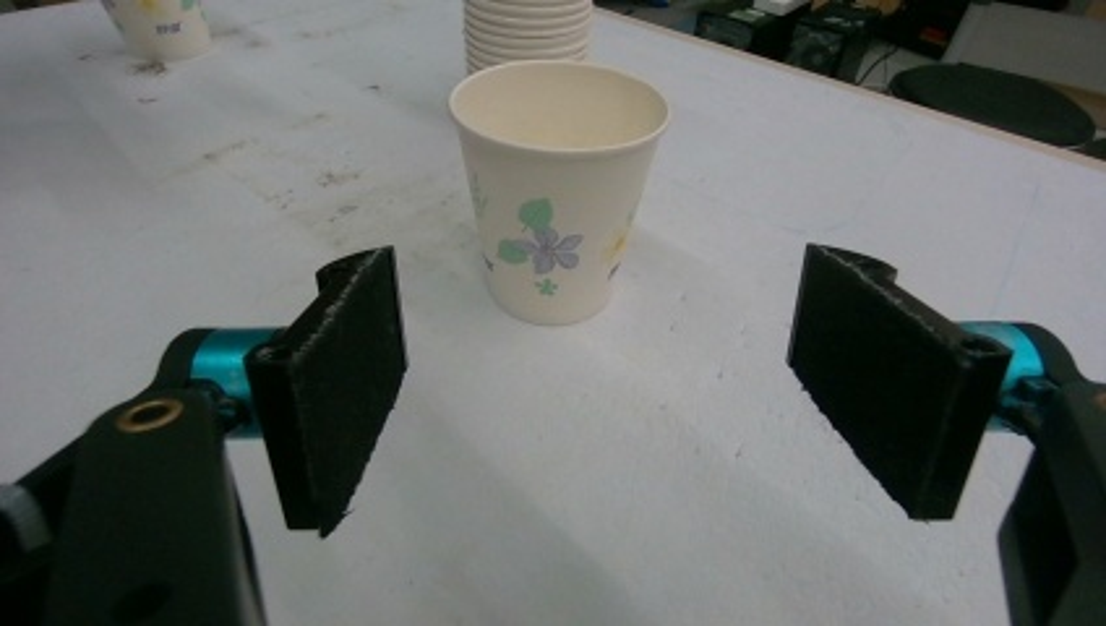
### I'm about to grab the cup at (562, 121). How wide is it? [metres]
Approximately 0.060 m.

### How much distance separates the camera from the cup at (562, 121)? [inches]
8.9 in from the camera.

